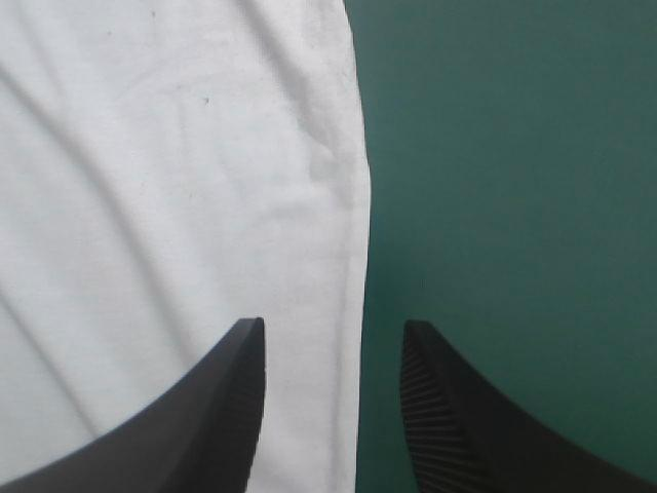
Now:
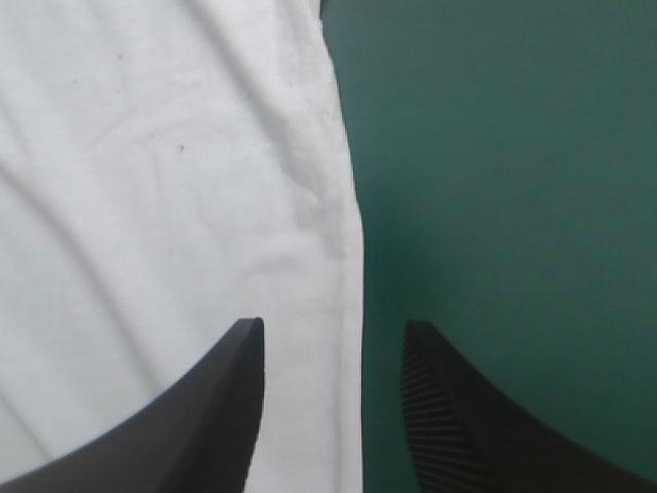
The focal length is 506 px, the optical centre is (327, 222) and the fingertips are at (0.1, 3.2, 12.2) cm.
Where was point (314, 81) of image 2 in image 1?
[334, 45]
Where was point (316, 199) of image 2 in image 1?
[330, 153]
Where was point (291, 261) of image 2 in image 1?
[303, 209]
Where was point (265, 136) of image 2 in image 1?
[285, 94]
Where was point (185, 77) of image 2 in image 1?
[213, 36]
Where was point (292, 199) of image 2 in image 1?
[307, 153]
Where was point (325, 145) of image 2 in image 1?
[342, 103]
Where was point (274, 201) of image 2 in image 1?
[290, 154]
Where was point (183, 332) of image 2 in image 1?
[199, 268]
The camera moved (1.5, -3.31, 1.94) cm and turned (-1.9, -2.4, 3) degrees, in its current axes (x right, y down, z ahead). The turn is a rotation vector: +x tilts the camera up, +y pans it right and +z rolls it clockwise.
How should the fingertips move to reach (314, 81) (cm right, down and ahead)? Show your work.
Match in image 1: (334, 45)
Lens distortion: small
Corrected for the turn = (334, 45) rotated by (1.9, 2.4, -3) degrees = (346, 25)
Shift in y = 25 − 81 = -56 px
Pixels from centre = 25 − 222 = -197 px
Depth = (focal length × move down − pixels from centre × move ahead) / shift = (506 × (-3.31) − (-197) × 1.94) / (-56) = (-1674.86 − (-382.18)) / (-56) = -1292.68 / (-56) = 23.1 cm
Right of the camera = (x − centre x) × depth / focal length = (314 − 327) × 23.1 / 506 = -0.6 cm
Down from the camera = (y − centre y) × depth / focal length = (81 − 222) × 23.1 / 506 = -6.4 cm
From the fingertips = (right, down, depth) − fingertips = (-0.6, -6.4, 23.1) − (0.1, 3.2, 12.2) = (-0.7, -9.6, 10.9) cm
If I closed now, would that point be between the fingertips? no
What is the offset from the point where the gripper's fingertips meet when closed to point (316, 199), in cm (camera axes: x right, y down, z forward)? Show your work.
Match in image 1: (330, 153)
Lens distortion: small
Corrected for the turn = (330, 153) rotated by (1.9, 2.4, -3) degrees = (347, 135)
Shift in y = 135 − 199 = -64 px
Pixels from centre = 135 − 222 = -87 px
Depth = (focal length × move down − pixels from centre × move ahead) / shift = (506 × (-3.31) − (-87) × 1.94) / (-64) = (-1674.86 − (-168.78)) / (-64) = -1506.08 / (-64) = 23.5 cm
Right of the camera = (x − centre x) × depth / focal length = (316 − 327) × 23.5 / 506 = -0.5 cm
Down from the camera = (y − centre y) × depth / focal length = (199 − 222) × 23.5 / 506 = -1.1 cm
From the fingertips = (right, down, depth) − fingertips = (-0.5, -1.1, 23.5) − (0.1, 3.2, 12.2) = (-0.6, -4.3, 11.3) cm
If I closed now, would that point be between the fingertips? no
